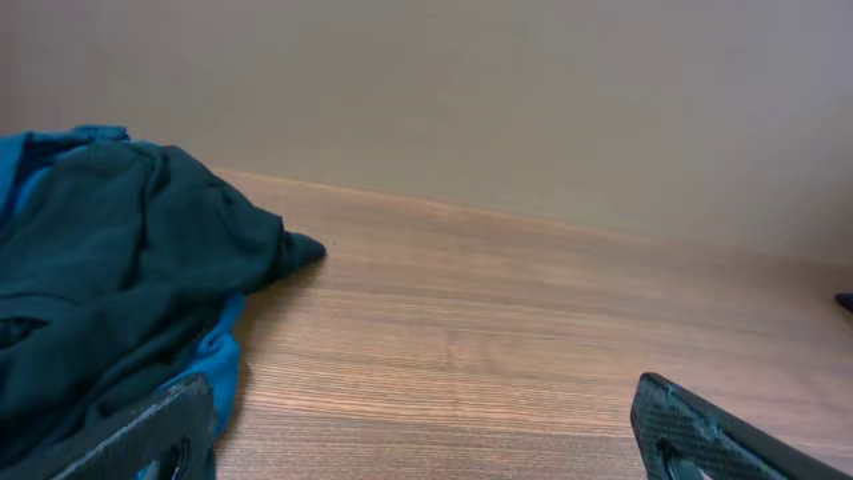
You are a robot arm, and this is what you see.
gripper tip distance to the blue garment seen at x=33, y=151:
0.390 m
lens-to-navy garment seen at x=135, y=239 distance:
0.289 m
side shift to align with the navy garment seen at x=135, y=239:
left by 0.196 m
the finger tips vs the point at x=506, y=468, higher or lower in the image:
higher
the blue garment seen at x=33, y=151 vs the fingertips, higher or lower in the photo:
higher
